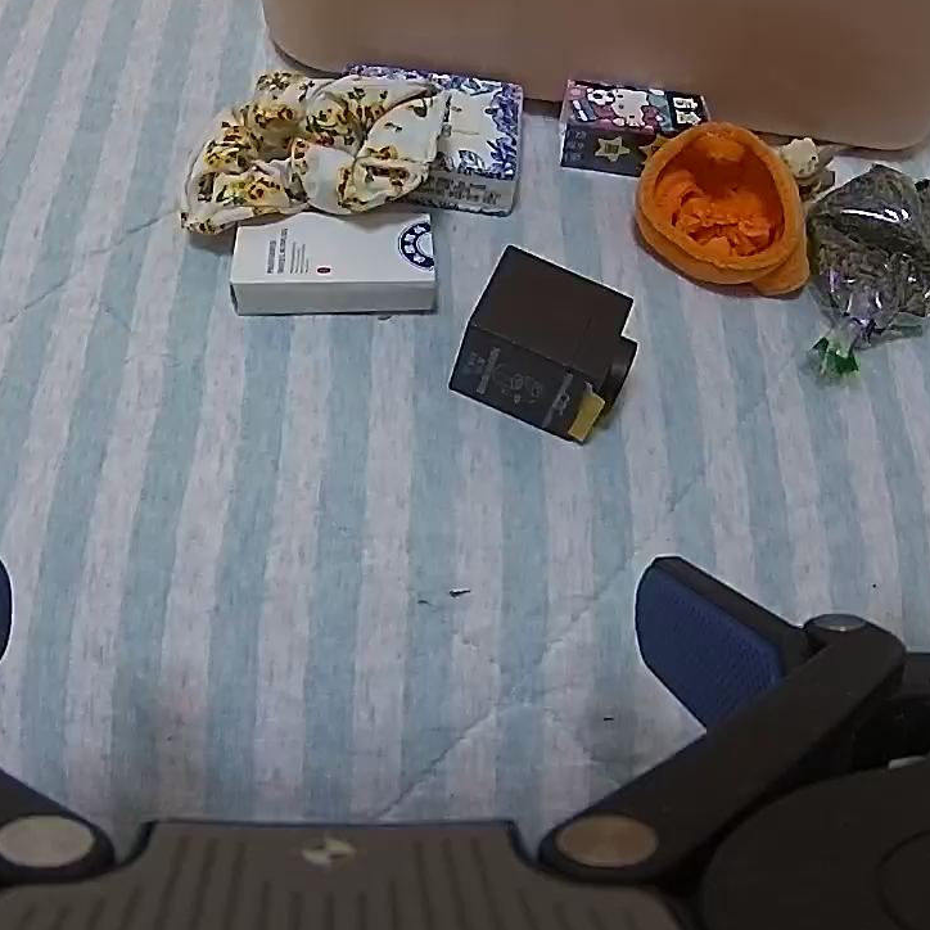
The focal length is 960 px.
(1) From the viewpoint of someone looking out from the camera, is the floral scrunchie on their right or left?
Solution: Left.
(2) Which way must the camera pan, left or right, for the floral scrunchie to arrive at the middle of the frame?
Solution: Left.
